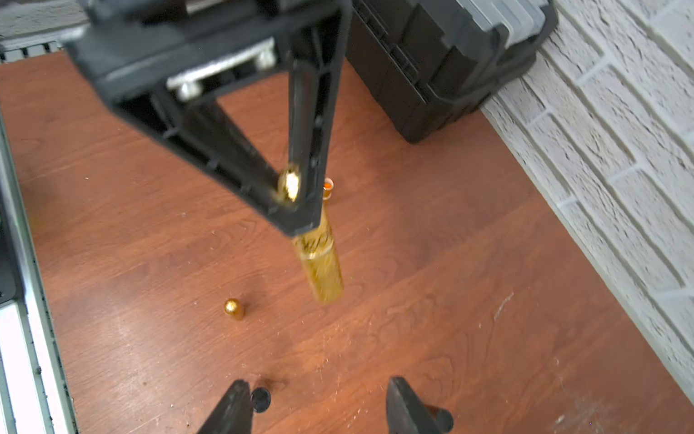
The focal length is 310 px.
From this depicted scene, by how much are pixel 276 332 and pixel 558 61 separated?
1.804 ft

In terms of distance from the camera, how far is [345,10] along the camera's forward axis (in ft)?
0.250

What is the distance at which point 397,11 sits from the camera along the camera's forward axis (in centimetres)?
41.5

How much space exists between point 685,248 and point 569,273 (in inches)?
5.10

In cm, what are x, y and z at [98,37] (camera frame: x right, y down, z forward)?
(-5.4, -3.6, 6.3)

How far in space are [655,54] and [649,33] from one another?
0.080ft

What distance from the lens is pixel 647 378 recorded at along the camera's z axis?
0.476 meters

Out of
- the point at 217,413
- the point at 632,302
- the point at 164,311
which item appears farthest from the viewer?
the point at 632,302

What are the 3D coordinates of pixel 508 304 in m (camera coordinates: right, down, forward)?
(0.232, 0.119, 0.462)

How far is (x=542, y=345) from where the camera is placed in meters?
0.453

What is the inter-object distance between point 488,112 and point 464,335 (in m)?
0.388

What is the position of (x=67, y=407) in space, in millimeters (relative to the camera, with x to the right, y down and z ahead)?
(-293, 186, 292)

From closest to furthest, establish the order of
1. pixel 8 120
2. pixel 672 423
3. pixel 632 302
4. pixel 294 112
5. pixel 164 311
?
pixel 294 112 < pixel 164 311 < pixel 8 120 < pixel 672 423 < pixel 632 302

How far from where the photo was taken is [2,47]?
420 mm

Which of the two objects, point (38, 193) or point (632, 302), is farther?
point (632, 302)

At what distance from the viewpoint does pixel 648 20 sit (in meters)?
0.403

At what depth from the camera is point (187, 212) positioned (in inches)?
15.26

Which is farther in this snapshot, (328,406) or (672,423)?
(672,423)

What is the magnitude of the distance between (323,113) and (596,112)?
21.15 inches

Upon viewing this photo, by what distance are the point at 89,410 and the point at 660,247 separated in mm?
749

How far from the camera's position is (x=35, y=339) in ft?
0.993

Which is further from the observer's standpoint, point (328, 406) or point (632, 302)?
point (632, 302)

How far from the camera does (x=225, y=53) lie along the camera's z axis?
0.234 ft
